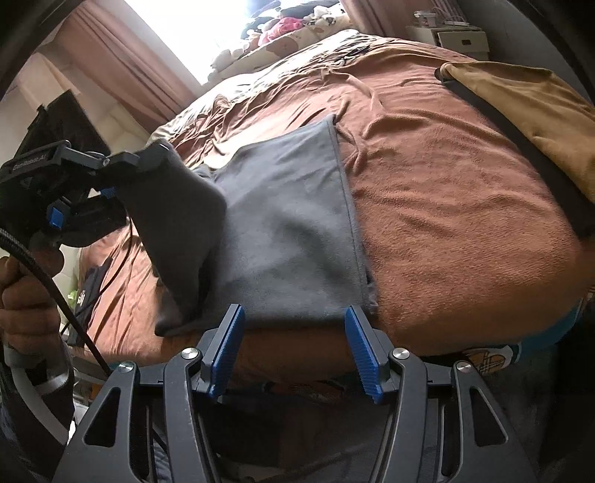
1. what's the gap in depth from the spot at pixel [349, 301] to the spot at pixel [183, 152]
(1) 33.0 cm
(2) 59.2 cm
(2) 59.2 cm
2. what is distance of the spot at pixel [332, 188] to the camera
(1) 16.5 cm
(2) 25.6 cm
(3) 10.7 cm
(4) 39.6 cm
(2) 25.6 cm
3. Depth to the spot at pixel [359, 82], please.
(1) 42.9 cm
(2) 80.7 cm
(1) 42.9 cm
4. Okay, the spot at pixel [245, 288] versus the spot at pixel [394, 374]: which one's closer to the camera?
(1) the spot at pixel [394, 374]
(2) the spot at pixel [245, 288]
(1) the spot at pixel [394, 374]
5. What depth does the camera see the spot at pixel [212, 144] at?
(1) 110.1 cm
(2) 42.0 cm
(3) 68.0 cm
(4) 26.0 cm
(3) 68.0 cm
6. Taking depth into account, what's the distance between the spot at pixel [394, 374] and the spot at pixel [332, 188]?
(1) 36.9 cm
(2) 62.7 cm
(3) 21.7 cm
(3) 21.7 cm
